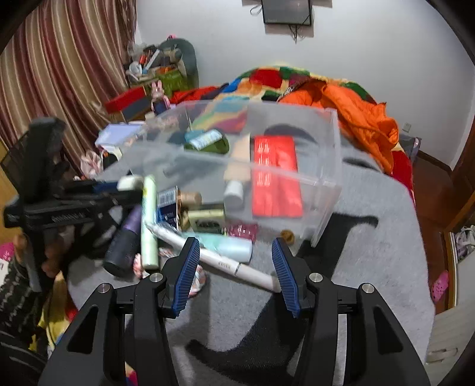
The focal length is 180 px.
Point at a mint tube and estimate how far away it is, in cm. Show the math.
Location: (229, 245)
Endpoints: (181, 235), (252, 253)
Apparent span = √((252 − 181)² + (253 − 235)²) = 73 px
Physical span ≈ 6.5 cm
Depth = focal length × physical span ÷ apparent span = 180 × 6.5 ÷ 73 = 16.0 cm
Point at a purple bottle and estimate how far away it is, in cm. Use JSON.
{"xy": [125, 240], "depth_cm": 15.2}
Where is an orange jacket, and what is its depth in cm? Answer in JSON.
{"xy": [356, 116], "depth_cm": 34.1}
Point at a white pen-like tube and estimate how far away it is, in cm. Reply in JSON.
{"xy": [226, 263], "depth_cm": 13.7}
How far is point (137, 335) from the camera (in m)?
0.042
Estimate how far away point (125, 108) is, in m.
0.968
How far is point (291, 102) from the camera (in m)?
0.449
